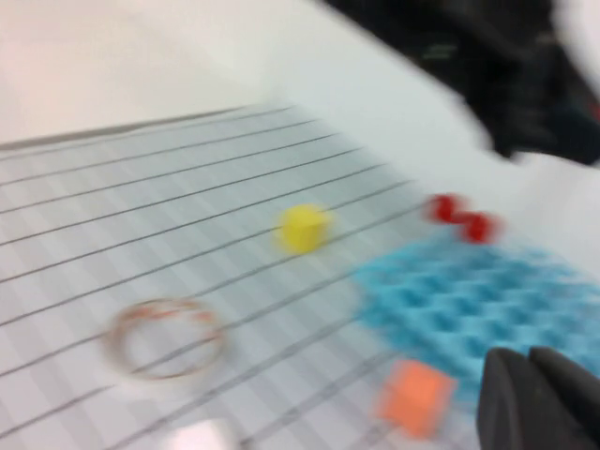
Left/right direction to push the orange cube near x=417, y=393 to the yellow cube near x=303, y=230: left.
Sliding the orange cube near x=417, y=393 over to the yellow cube near x=303, y=230 would move it in the image in this vertical direction: up.
